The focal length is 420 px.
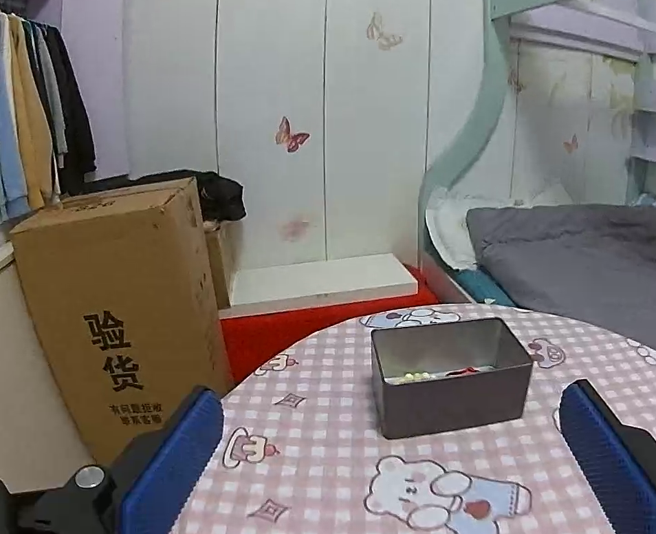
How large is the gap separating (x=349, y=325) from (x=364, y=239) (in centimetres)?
112.3

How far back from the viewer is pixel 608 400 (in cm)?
36.3

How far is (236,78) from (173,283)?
856 millimetres

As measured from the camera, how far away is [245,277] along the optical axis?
155.5 centimetres

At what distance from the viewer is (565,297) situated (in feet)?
3.255

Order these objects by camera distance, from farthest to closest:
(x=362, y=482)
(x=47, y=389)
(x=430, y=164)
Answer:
1. (x=430, y=164)
2. (x=47, y=389)
3. (x=362, y=482)

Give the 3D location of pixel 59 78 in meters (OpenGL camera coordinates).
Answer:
(-0.880, 0.582, -1.061)

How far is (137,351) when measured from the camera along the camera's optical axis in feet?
3.039

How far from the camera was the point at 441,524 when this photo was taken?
0.888ft

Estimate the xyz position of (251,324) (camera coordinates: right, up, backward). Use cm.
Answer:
(-24.4, -17.9, -132.3)

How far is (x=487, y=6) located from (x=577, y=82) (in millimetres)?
548

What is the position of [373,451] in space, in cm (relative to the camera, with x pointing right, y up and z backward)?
(3.6, -16.5, -35.4)

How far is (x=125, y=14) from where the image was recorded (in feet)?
4.011

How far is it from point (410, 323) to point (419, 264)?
118.9 centimetres

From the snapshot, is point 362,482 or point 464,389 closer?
point 362,482

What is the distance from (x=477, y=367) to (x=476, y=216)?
3.591 feet

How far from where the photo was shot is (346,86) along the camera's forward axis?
56.88 inches

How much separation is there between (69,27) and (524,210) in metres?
1.793

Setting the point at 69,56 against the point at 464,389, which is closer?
the point at 464,389

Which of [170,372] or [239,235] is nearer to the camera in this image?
[170,372]

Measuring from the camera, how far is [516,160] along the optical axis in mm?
1615

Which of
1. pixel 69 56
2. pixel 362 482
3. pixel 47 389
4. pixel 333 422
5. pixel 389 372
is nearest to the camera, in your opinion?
pixel 362 482

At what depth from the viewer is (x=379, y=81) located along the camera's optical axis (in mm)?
1449
